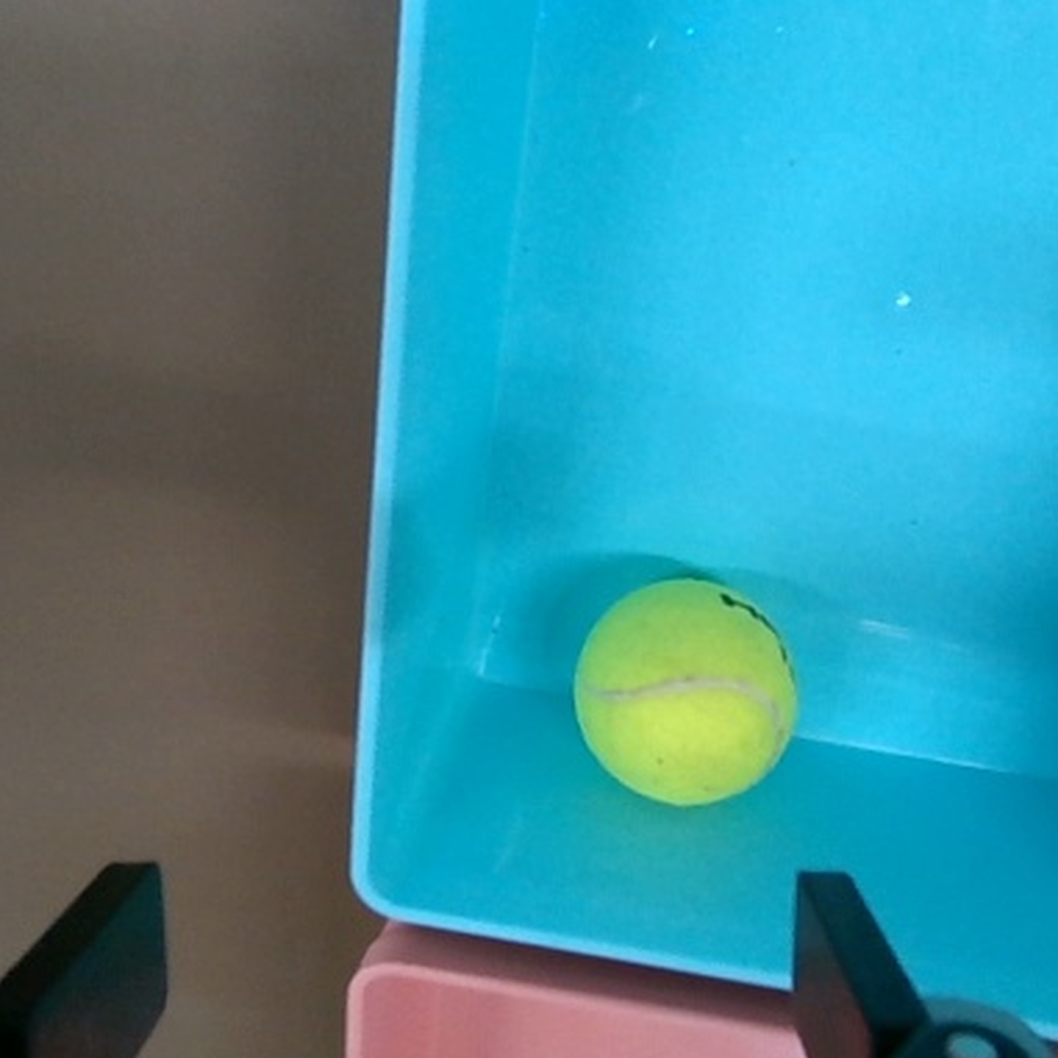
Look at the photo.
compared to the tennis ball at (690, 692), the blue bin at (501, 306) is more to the left in this shot.
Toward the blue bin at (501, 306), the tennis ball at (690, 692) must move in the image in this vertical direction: up.
